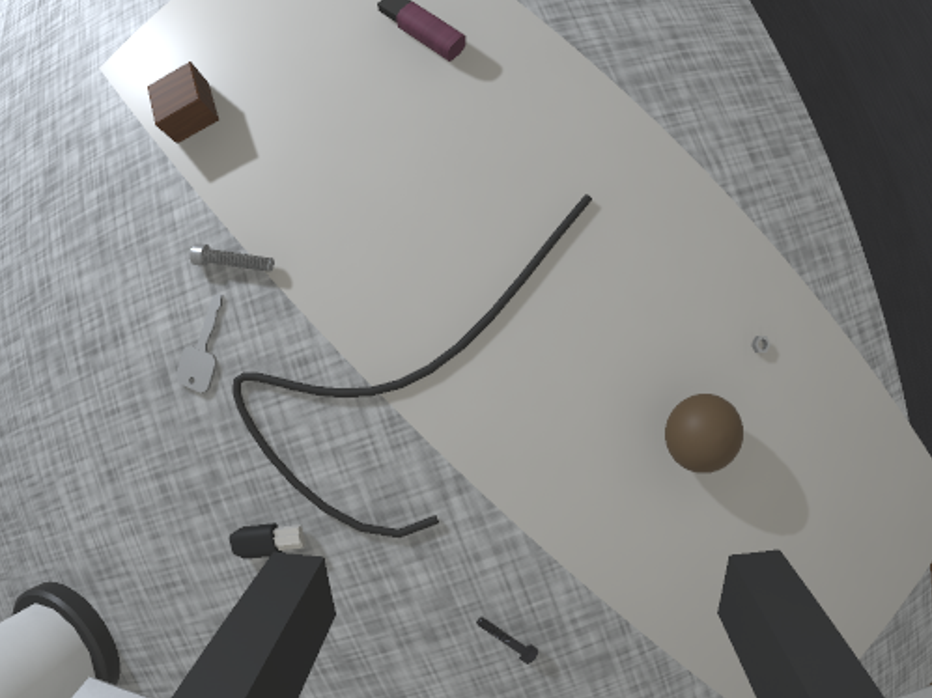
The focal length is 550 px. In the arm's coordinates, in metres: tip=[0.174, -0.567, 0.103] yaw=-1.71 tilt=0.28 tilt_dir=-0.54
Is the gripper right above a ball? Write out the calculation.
Ball: at (705, 433)
Where the gripper would land: (486, 454)
Gap right in the image ≈ 0.106 m
Gap up in the image ≈ 0.013 m
Image right, in the arm's axes = (cos(yaw), sin(yaw)) = (cos(-1.71), sin(-1.71)) = (-0.139, -0.990)
Image up, in the arm's axes = (-sin(yaw), cos(yaw)) = (0.990, -0.139)
Move = gap right × image right + gap up × image up = 0.106 × (-0.139, -0.990) + 0.013 × (0.990, -0.139) = (-0.002, -0.107) m
Goal = tip + move = (0.174, -0.567) + (-0.002, -0.107) = (0.172, -0.674) m
Length of the move = √((-0.002)² + (-0.107)²) = 0.107 m
Lined up (within 0.02 m)? 0.107 ≥ 0.02, so no
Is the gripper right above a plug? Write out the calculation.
Plug: at (266, 540)
Where the gripper would land: (486, 454)
Gap right in the image ≈ -0.120 m
Gap up in the image ≈ -0.047 m
Image right, in the arm's axes = (cos(yaw), sin(yaw)) = (cos(-1.71), sin(-1.71)) = (-0.139, -0.990)
Image up, in the arm's axes = (-sin(yaw), cos(yaw)) = (0.990, -0.139)
Move = gap right × image right + gap up × image up = -0.120 × (-0.139, -0.990) + (-0.047) × (0.990, -0.139) = (-0.030, 0.125) m
Goal = tip + move = (0.174, -0.567) + (-0.030, 0.125) = (0.144, -0.442) m
Length of the move = √((-0.030)² + 0.125²) = 0.129 m
Lined up (within 0.02 m)? 0.129 ≥ 0.02, so no
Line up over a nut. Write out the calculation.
Nut: at (764, 342)
Where the gripper would land: (486, 454)
Gap right in the image ≈ 0.165 m
Gap up in the image ≈ 0.061 m
Image right, in the arm's axes = (cos(yaw), sin(yaw)) = (cos(-1.71), sin(-1.71)) = (-0.139, -0.990)
Image up, in the arm's axes = (-sin(yaw), cos(yaw)) = (0.990, -0.139)
Move = gap right × image right + gap up × image up = 0.165 × (-0.139, -0.990) + 0.061 × (0.990, -0.139) = (0.037, -0.172) m
Goal = tip + move = (0.174, -0.567) + (0.037, -0.172) = (0.211, -0.739) m
Length of the move = √(0.037² + (-0.172)²) = 0.176 m
Lined up before moving (within 0.02 m)? 0.176 ≥ 0.02, so no
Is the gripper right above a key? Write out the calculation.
Key: at (198, 355)
Where the gripper would land: (486, 454)
Gap right in the image ≈ -0.162 m
Gap up in the image ≈ 0.053 m
Image right, in the arm's axes = (cos(yaw), sin(yaw)) = (cos(-1.71), sin(-1.71)) = (-0.139, -0.990)
Image up, in the arm's axes = (-sin(yaw), cos(yaw)) = (0.990, -0.139)
Move = gap right × image right + gap up × image up = -0.162 × (-0.139, -0.990) + 0.053 × (0.990, -0.139) = (0.075, 0.153) m
Goal = tip + move = (0.174, -0.567) + (0.075, 0.153) = (0.249, -0.414) m
Length of the move = √(0.075² + 0.153²) = 0.170 m
Lined up (within 0.02 m)? 0.170 ≥ 0.02, so no
